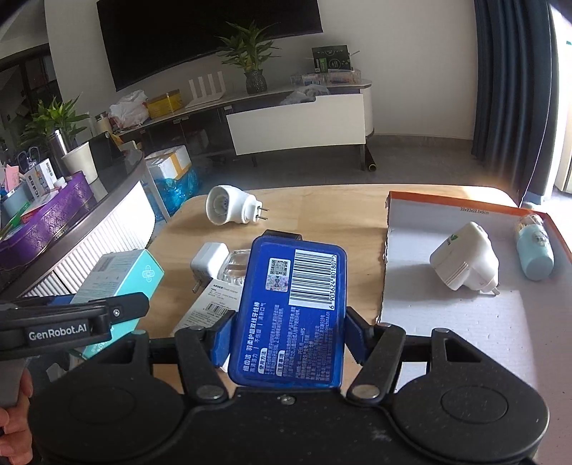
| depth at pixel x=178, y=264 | 327 mm |
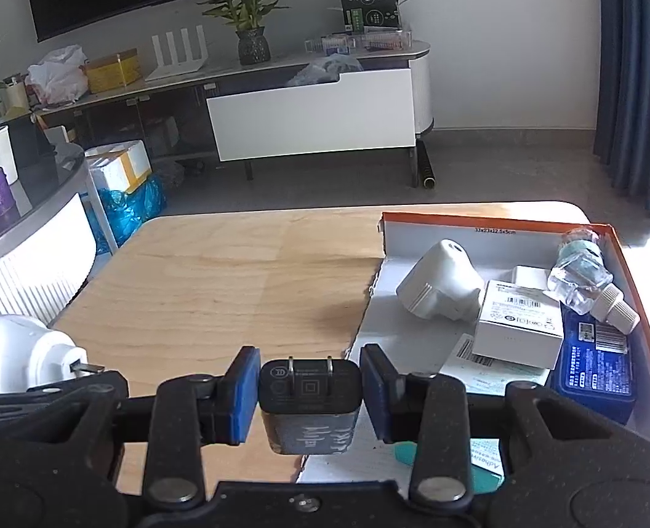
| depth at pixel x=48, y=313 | 675 mm |
